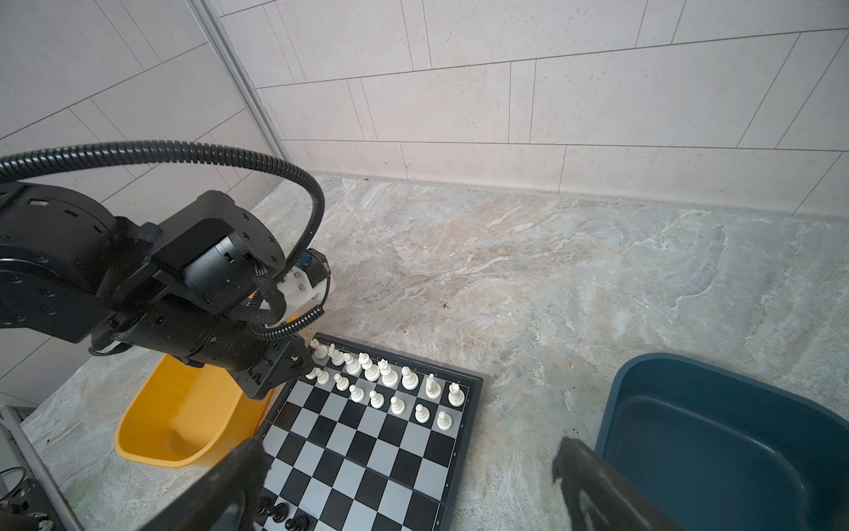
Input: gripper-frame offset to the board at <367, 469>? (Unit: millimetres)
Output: Left: 42 millimetres / down: 219 millimetres / forward: 141 millimetres.
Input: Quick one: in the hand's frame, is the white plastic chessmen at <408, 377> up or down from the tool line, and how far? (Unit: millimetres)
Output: Down: 169 millimetres.
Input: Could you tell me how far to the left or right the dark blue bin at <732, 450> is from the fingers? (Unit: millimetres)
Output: Right: 306 millimetres.
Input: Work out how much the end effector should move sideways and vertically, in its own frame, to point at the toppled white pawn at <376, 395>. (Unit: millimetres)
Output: Left: 37 millimetres / down: 184 millimetres.
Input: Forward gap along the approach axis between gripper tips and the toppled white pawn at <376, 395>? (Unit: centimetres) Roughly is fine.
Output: 20 centimetres.
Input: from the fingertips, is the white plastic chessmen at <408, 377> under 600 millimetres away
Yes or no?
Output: Yes.
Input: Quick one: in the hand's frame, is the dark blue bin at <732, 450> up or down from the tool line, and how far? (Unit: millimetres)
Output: Down: 165 millimetres.
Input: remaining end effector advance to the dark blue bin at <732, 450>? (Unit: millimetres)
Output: 119 millimetres.
